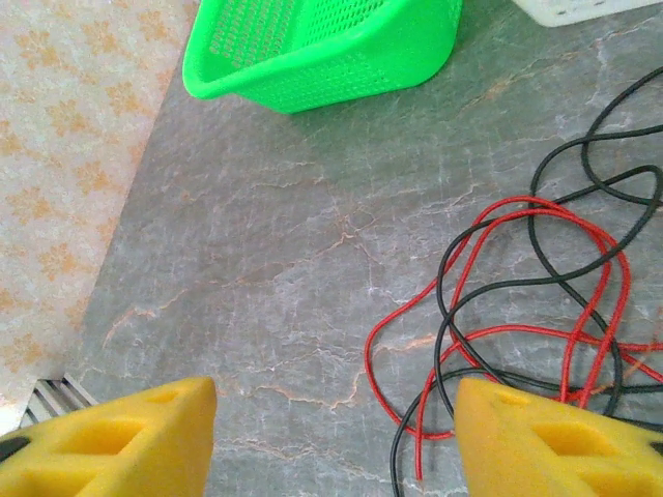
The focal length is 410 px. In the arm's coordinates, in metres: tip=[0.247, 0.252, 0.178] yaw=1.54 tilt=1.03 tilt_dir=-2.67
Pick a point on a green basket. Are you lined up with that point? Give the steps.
Green basket: pixel (293, 56)
Going straight down, the gripper lands at: (530, 407)
Offset right in the picture ≈ -0.082 m
Offset up in the picture ≈ 0.213 m
Picture right, in the arm's axes = (cos(yaw), sin(yaw)) = (cos(1.54), sin(1.54)) = (0.031, 1.000)
Picture up, in the arm's axes = (-sin(yaw), cos(yaw)) = (-1.000, 0.031)
Move = offset right · picture right + offset up · picture up = -0.082 · (0.031, 1.000) + 0.213 · (-1.000, 0.031) = (-0.216, -0.075) m
Goal = tip + move = (0.247, 0.252) + (-0.216, -0.075) = (0.031, 0.177) m
Distance to move = √((-0.216)² + (-0.075)²) = 0.229 m
Lined up (within 0.02 m)? 0.229 ≥ 0.02, so no
